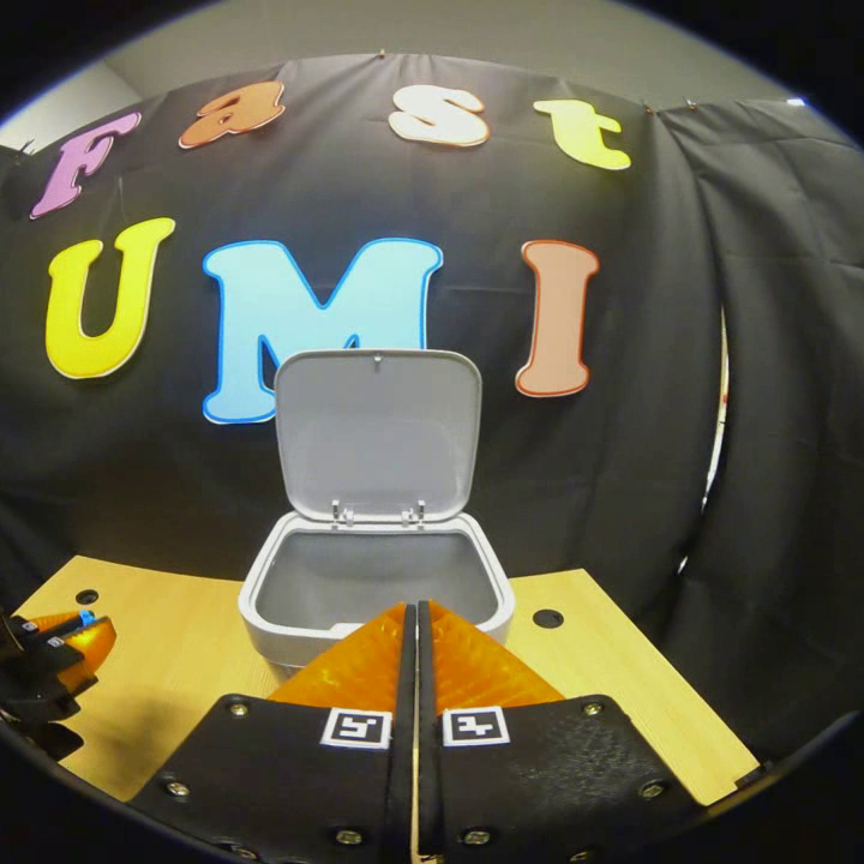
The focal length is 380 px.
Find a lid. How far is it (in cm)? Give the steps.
Position in the image: (378, 406)
Edges: (277, 435), (477, 435)
Size in the image = 477 − 277 = 200 px
Physical size ≈ 19.0 cm
Depth = focal length × physical size ÷ size in the image = 380 × 19.0 ÷ 200 = 36.1 cm
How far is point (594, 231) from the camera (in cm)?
52.7
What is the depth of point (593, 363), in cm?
60.6
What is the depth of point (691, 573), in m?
0.602
